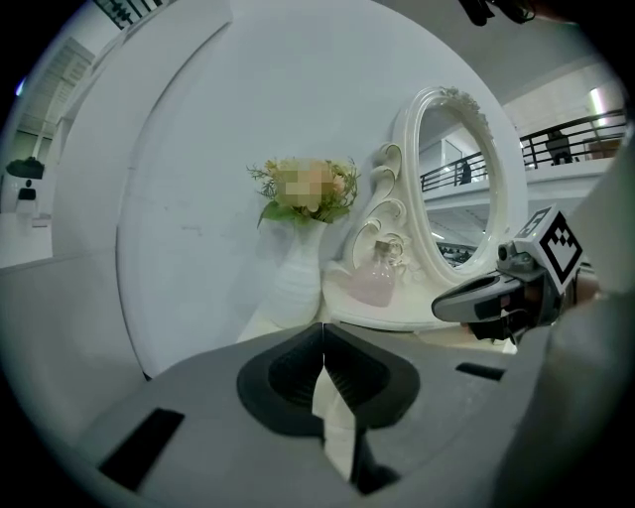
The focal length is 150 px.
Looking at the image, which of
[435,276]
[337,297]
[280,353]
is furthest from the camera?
[435,276]

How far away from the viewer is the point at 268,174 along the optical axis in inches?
9.68

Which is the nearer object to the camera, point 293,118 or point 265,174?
point 265,174

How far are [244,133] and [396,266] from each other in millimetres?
473

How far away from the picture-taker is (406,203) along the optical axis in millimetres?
289

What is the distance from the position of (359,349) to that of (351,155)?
37.0cm

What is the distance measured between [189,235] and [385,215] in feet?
1.518

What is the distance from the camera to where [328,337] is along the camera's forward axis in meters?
0.094

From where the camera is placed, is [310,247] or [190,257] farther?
[190,257]

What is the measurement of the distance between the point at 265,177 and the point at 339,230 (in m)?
0.192

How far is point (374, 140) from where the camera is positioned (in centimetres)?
30.7

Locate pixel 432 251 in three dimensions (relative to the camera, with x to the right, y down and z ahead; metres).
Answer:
(0.266, -0.001, 0.304)

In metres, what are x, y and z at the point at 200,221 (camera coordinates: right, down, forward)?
(-0.281, -0.072, 0.299)

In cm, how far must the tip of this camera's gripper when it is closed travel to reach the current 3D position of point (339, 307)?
9.5

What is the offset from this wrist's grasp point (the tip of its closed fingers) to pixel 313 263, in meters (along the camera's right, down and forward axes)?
(-0.018, -0.033, 0.150)

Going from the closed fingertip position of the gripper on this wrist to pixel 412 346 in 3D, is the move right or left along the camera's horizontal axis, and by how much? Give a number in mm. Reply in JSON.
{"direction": "right", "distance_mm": 35}

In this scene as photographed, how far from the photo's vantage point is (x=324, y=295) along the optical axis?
244 millimetres

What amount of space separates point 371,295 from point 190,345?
0.544 meters

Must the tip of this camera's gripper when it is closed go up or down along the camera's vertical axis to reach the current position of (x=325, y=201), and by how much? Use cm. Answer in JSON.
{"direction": "up", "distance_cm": 12.8}

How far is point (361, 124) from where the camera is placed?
29.8 cm

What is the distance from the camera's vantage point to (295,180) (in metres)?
0.220

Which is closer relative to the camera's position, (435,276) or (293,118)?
(293,118)

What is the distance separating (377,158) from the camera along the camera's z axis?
0.300 m

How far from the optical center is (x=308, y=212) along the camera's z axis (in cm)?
23.1

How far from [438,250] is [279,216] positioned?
0.363 metres

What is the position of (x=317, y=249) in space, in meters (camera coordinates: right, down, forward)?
(-0.002, -0.005, 0.268)

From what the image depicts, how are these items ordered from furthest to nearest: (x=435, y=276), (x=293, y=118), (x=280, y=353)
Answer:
(x=435, y=276) → (x=293, y=118) → (x=280, y=353)
